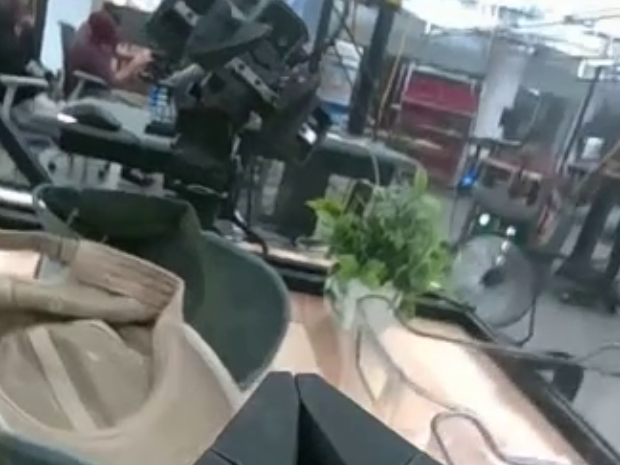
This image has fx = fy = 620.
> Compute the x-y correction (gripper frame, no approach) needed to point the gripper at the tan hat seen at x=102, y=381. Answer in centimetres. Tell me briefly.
Move 10.7 cm to the left and 16.7 cm down.
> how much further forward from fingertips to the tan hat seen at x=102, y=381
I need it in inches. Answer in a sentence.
The fingertips would draw even with the tan hat seen at x=102, y=381 after a forward move of 11.9 in.
